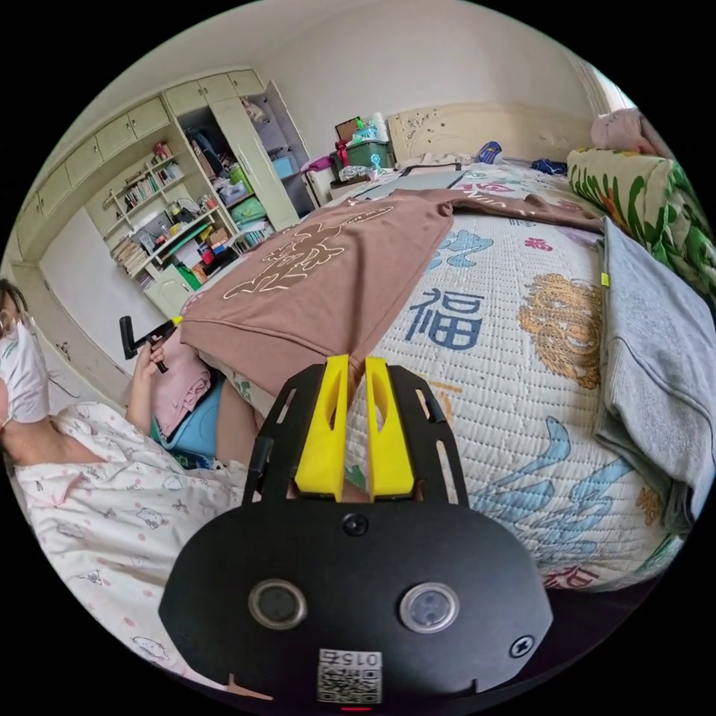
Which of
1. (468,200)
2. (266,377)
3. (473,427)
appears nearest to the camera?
(473,427)

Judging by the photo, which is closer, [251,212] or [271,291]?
[271,291]

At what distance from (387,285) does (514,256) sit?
0.908 ft

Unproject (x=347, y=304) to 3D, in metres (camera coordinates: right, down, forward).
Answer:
(-0.014, -0.100, 0.362)

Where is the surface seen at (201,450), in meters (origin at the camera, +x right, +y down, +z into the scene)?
(-0.789, 0.450, 0.858)

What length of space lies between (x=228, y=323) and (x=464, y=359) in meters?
0.510

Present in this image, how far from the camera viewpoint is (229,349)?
0.408m

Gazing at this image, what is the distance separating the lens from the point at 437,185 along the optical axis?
33.46 inches

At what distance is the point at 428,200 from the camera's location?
62.1 centimetres

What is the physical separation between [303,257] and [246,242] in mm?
3027

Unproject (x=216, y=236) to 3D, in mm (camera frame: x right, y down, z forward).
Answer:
(-2060, -1845, 2402)

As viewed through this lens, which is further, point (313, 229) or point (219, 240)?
point (219, 240)

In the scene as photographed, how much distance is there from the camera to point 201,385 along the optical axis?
2.603 ft

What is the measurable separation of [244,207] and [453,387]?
3.793 meters

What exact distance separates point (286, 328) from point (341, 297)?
115 millimetres

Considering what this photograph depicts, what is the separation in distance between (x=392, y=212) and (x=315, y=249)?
0.278m

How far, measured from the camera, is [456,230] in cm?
45.3

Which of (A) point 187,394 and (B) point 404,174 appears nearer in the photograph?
(A) point 187,394

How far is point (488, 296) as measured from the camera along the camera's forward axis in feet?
0.940

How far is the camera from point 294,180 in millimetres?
2917

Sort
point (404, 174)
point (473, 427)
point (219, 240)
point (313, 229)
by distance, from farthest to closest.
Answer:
point (219, 240) → point (404, 174) → point (313, 229) → point (473, 427)

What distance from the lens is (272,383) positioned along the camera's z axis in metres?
0.299

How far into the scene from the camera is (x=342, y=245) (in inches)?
20.38
